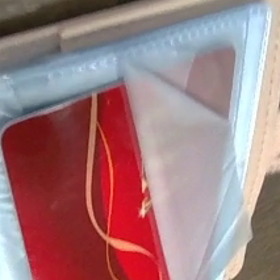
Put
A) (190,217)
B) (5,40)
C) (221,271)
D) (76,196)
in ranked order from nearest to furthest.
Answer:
1. (5,40)
2. (76,196)
3. (190,217)
4. (221,271)

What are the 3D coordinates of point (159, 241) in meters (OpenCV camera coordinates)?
(0.005, 0.027, 0.133)

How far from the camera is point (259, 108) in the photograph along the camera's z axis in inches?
5.14

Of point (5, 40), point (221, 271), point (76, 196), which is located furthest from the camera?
point (221, 271)

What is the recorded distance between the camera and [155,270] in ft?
0.455

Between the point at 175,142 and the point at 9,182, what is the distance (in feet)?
0.128

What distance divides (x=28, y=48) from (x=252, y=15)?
0.163 ft

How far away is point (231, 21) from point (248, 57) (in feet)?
0.038

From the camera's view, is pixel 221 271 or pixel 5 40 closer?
pixel 5 40

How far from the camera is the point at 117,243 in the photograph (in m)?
0.124

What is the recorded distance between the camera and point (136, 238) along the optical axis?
0.127 metres

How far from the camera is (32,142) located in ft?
0.315

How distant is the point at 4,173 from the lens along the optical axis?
3.78 inches

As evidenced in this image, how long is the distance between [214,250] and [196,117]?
5.2 centimetres

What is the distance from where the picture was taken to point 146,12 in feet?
0.332

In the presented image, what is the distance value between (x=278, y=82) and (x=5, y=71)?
0.234ft

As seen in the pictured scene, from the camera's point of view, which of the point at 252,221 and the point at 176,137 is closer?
the point at 176,137

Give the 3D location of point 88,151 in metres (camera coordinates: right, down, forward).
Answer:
(-0.010, 0.003, 0.105)

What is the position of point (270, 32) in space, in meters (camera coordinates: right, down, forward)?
(0.029, -0.024, 0.120)

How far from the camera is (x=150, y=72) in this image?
0.341 feet

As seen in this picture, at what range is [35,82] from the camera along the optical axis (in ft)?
0.299
